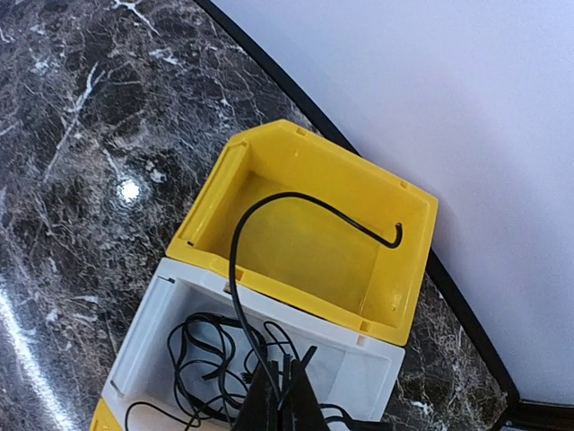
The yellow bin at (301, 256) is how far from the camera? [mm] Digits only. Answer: 270
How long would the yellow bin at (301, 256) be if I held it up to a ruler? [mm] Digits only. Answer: 179
